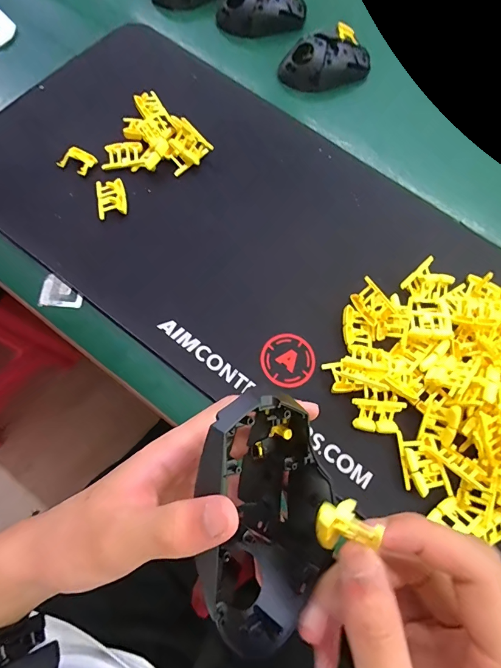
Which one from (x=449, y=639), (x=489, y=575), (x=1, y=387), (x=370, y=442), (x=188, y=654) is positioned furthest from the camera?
(x=1, y=387)

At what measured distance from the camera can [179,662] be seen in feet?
1.117

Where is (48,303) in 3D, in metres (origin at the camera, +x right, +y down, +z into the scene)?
(-0.183, -0.027, 0.337)

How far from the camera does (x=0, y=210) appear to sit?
368mm

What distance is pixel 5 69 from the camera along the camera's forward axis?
52.7cm

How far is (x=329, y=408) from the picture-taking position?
315 mm

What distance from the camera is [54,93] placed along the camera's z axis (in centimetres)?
40.2

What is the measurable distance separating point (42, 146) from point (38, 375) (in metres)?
0.675

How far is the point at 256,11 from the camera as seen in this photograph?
465 millimetres

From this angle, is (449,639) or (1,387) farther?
(1,387)

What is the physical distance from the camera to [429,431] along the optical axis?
0.309 metres

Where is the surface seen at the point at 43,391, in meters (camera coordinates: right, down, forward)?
(-0.582, 0.162, 1.047)

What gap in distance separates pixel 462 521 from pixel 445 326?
15.7cm

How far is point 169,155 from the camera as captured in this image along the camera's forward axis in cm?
38.0

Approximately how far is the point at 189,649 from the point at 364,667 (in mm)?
288

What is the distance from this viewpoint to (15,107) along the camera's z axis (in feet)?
1.324

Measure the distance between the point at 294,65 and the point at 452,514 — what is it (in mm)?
489

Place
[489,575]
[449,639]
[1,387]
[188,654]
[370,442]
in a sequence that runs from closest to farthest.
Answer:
[489,575] < [449,639] < [370,442] < [188,654] < [1,387]

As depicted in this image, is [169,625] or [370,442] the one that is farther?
[169,625]

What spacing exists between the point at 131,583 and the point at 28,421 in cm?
84.2

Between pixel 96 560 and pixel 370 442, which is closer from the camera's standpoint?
pixel 96 560

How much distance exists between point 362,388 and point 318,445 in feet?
0.197

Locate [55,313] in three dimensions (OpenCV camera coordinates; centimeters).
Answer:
(-17.7, -1.9, 33.9)
